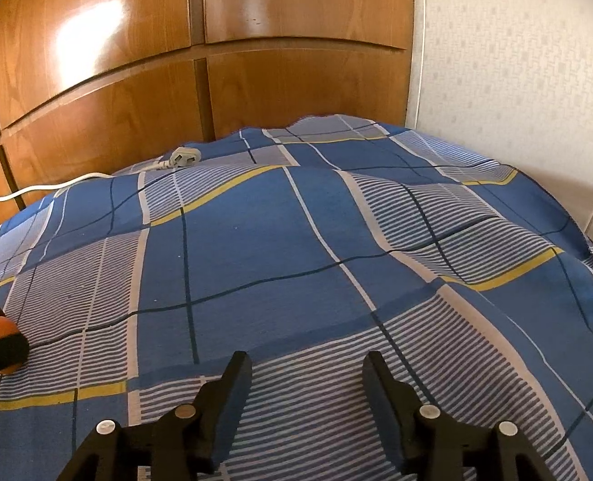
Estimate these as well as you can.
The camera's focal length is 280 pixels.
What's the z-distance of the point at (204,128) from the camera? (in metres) around 0.418 metres
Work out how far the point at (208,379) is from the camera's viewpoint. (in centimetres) around 11.3 centimetres
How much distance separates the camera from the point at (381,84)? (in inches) around 18.4 inches
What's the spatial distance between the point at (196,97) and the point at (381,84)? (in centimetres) around 33.8 centimetres
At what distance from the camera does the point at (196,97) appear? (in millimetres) around 383 millimetres
